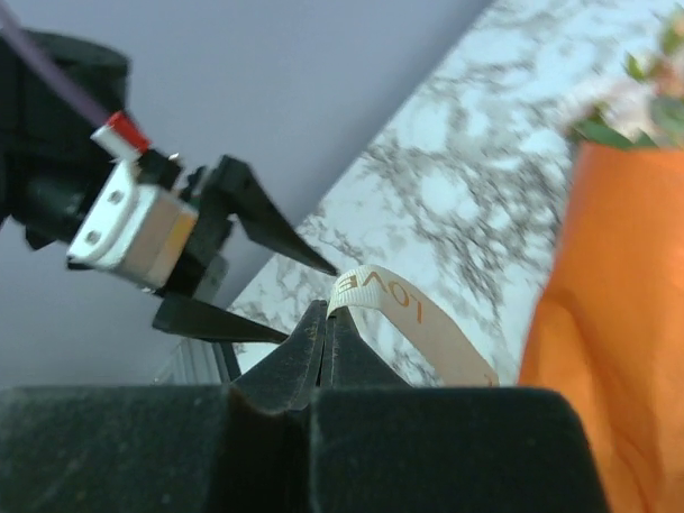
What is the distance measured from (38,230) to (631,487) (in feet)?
1.18

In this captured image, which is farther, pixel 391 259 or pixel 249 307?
pixel 249 307

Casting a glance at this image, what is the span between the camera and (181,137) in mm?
602

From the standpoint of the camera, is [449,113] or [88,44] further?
[449,113]

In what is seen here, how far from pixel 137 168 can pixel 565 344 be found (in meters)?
0.24

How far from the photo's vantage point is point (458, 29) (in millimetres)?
677

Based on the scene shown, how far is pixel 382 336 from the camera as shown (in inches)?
18.37

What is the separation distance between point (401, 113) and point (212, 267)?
0.46 meters

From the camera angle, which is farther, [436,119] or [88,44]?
[436,119]

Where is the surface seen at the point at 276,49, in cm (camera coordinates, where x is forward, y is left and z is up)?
(59.6, 8.9, 28.1)

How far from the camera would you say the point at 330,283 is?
567 millimetres

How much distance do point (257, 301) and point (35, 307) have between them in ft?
1.05

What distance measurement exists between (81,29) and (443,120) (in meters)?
0.45

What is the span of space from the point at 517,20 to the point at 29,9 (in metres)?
0.59

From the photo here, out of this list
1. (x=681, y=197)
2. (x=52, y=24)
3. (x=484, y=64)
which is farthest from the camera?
(x=484, y=64)

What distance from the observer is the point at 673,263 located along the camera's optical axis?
0.738ft

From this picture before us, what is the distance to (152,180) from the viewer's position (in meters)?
0.19

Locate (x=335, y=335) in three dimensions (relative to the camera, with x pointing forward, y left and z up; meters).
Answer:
(0.110, 0.002, -0.020)

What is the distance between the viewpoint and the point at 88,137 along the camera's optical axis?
9.73 inches

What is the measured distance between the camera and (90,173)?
262 mm

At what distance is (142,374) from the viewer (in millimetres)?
756

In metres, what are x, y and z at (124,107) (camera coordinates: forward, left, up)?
(0.254, 0.126, 0.086)

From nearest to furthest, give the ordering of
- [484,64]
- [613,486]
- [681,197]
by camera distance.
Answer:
[613,486], [681,197], [484,64]
